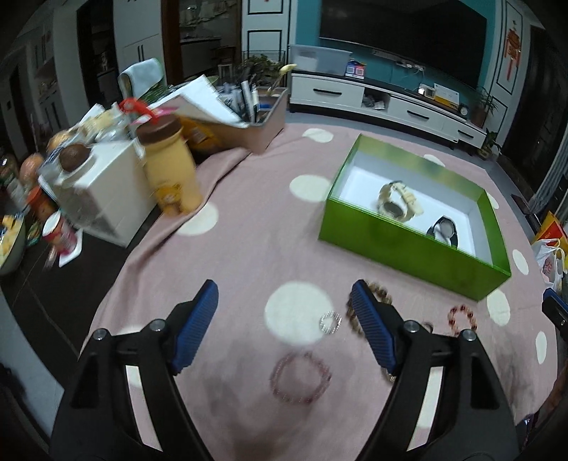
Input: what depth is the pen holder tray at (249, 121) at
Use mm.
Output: ~392mm
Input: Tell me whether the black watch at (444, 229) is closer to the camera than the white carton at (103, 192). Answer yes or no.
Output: No
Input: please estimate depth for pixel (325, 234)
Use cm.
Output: ~26.8cm
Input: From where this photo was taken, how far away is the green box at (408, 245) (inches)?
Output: ~8.5in
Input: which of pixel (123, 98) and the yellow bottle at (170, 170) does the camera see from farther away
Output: Pixel (123, 98)
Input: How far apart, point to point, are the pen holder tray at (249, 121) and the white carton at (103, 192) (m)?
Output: ~0.296m
